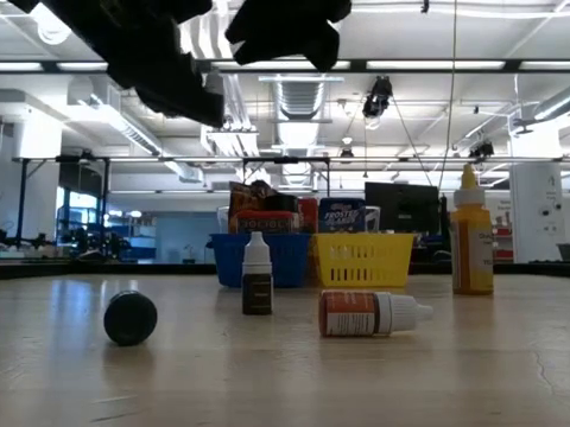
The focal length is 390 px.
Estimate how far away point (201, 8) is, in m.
0.35
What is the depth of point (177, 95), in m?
0.30
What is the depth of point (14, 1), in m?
0.33
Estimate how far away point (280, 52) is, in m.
0.34
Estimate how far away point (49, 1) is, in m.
0.31
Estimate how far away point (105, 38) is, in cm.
30.3
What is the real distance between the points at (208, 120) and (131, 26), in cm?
8.9
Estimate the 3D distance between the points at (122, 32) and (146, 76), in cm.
3.2
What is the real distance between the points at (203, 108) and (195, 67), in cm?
7.7
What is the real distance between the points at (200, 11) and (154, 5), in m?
0.04
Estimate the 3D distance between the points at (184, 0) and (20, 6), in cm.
14.7
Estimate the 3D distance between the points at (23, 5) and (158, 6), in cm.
12.7
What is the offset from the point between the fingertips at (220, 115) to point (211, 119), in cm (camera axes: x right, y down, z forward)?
-0.9, 0.1, 1.0
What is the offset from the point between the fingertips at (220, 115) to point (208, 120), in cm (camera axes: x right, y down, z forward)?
-1.2, 0.2, 1.0
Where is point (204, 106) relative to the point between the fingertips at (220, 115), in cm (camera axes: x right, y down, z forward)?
-0.9, -0.3, -1.6
